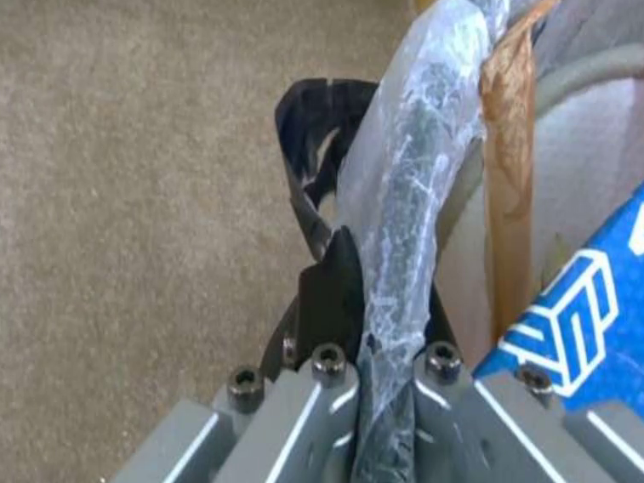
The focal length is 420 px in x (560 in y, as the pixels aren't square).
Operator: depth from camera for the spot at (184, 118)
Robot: 52.3 centimeters
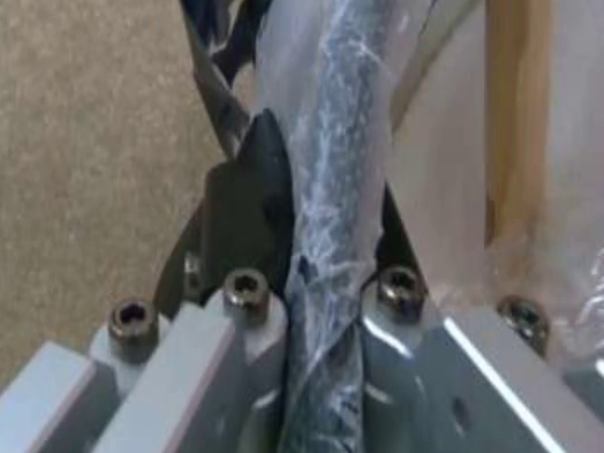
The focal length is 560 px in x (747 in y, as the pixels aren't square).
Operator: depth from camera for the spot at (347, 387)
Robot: 9.5 centimeters
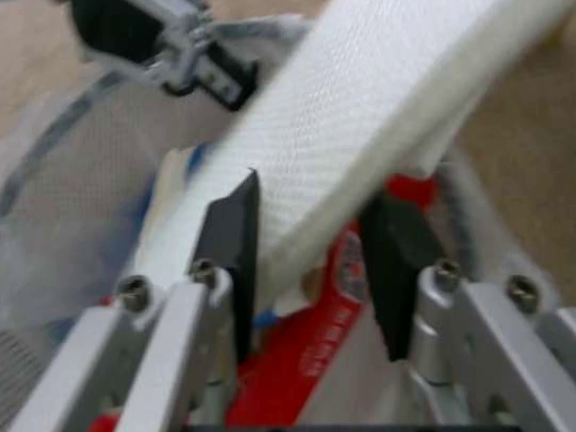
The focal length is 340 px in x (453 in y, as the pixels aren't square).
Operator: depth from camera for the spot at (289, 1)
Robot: 92.0 centimeters
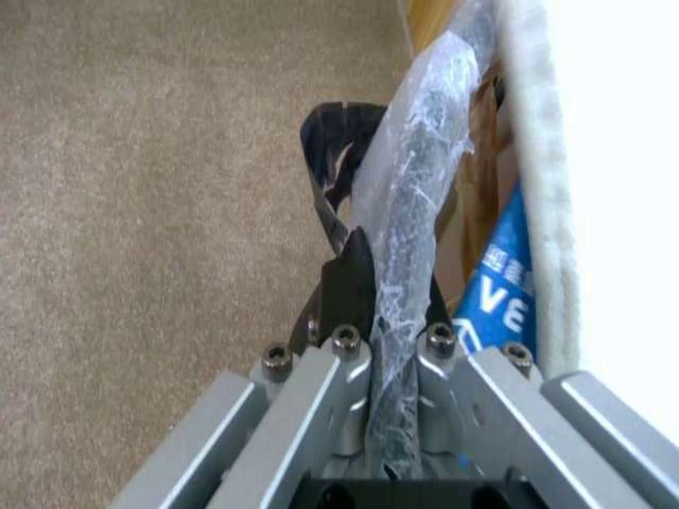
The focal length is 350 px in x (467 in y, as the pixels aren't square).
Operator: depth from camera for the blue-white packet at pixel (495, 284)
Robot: 12.3 centimeters
